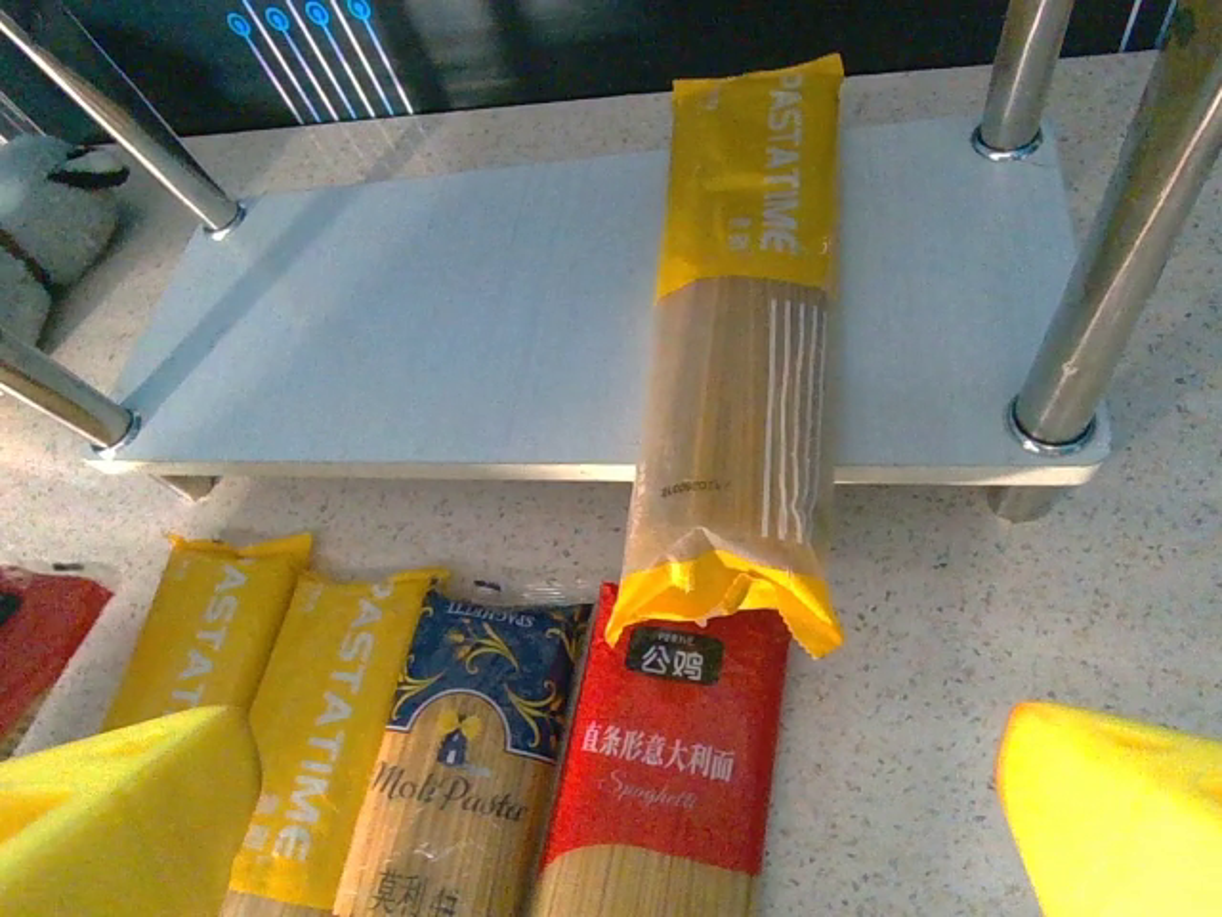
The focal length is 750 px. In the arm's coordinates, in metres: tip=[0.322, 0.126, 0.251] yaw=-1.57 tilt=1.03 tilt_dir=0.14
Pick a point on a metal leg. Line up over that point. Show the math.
Metal leg: at (1173, 142)
Going straight down, the gripper lands at: (761, 862)
Error right in the picture: about 0.127 m
Error up in the picture: about 0.139 m
Picture right, in the arm's axes = (cos(yaw), sin(yaw)) = (cos(-1.57), sin(-1.57)) = (0.001, -1.000)
Picture up, in the arm's axes = (-sin(yaw), cos(yaw)) = (1.000, 0.001)
Move = error right * picture right + error up * picture up = 0.127 * (0.001, -1.000) + 0.139 * (1.000, 0.001) = (0.139, -0.127) m
Goal = tip + move = (0.322, 0.126) + (0.139, -0.127) = (0.461, -0.001) m
Length of the move = sqrt(0.139^2 + (-0.127)^2) = 0.188 m
Lined up before moving (within 0.02 m)? 0.188 >= 0.02, so no
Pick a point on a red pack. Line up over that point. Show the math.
Red pack: at (673, 740)
Going straight down, the gripper lands at: (761, 862)
Error right in the picture: about -0.029 m
Error up in the picture: about 0.044 m
Picture right, in the arm's axes = (cos(yaw), sin(yaw)) = (cos(-1.57), sin(-1.57)) = (0.001, -1.000)
Picture up, in the arm's axes = (-sin(yaw), cos(yaw)) = (1.000, 0.001)
Move = error right * picture right + error up * picture up = -0.029 * (0.001, -1.000) + 0.044 * (1.000, 0.001) = (0.044, 0.029) m
Goal = tip + move = (0.322, 0.126) + (0.044, 0.029) = (0.366, 0.155) m
Length of the move = sqrt(0.044^2 + 0.029^2) = 0.053 m
Lined up before moving (within 0.02 m)? 0.053 >= 0.02, so no
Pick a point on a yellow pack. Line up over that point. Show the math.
Yellow pack: at (222, 597)
Going straight down, the gripper lands at: (761, 862)
Error right in the picture: about -0.261 m
Error up in the picture: about 0.127 m
Picture right, in the arm's axes = (cos(yaw), sin(yaw)) = (cos(-1.57), sin(-1.57)) = (0.001, -1.000)
Picture up, in the arm's axes = (-sin(yaw), cos(yaw)) = (1.000, 0.001)
Move = error right * picture right + error up * picture up = -0.261 * (0.001, -1.000) + 0.127 * (1.000, 0.001) = (0.127, 0.261) m
Goal = tip + move = (0.322, 0.126) + (0.127, 0.261) = (0.449, 0.387) m
Length of the move = sqrt(0.127^2 + 0.261^2) = 0.290 m
Lined up before moving (within 0.02 m)? 0.290 >= 0.02, so no
